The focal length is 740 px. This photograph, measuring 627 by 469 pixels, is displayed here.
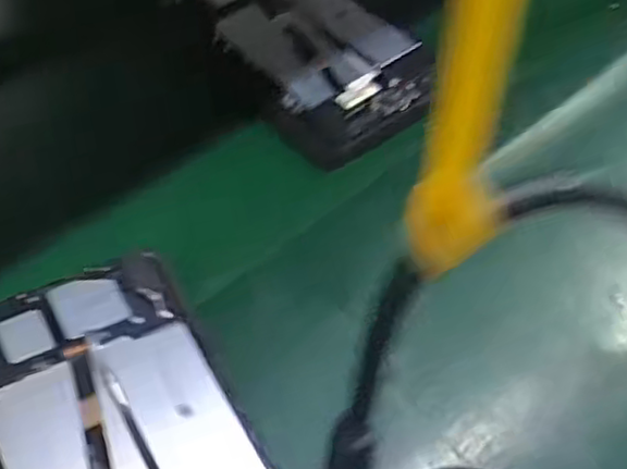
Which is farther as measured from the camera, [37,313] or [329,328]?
[329,328]

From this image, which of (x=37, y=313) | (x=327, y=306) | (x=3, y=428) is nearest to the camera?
(x=3, y=428)

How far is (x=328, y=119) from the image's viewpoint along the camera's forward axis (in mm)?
598

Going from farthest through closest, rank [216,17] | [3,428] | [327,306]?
[216,17]
[327,306]
[3,428]

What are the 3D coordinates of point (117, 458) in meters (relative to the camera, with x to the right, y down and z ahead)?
(-0.113, 0.129, 0.407)

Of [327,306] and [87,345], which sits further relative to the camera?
[327,306]

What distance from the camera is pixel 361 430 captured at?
0.164 metres

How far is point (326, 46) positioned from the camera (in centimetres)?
64.8

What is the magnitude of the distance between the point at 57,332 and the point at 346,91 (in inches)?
12.01

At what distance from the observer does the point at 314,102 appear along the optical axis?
60.1cm

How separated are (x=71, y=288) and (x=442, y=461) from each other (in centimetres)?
26.0

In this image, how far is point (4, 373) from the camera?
427mm

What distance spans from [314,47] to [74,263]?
0.919 feet

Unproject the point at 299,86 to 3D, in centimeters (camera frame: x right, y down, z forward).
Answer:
(-1.3, -11.8, 61.3)

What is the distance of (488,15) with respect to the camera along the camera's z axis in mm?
103

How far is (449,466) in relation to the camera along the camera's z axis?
45.5cm

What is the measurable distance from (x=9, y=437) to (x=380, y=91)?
0.386 meters

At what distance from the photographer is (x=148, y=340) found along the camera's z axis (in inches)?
17.87

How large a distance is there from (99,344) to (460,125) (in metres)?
0.375

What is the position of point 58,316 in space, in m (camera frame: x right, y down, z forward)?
(-0.164, 0.052, 0.456)

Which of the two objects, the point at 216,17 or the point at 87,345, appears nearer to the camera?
the point at 87,345

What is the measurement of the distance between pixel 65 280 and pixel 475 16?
41.5 centimetres

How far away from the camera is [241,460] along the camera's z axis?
0.419 meters
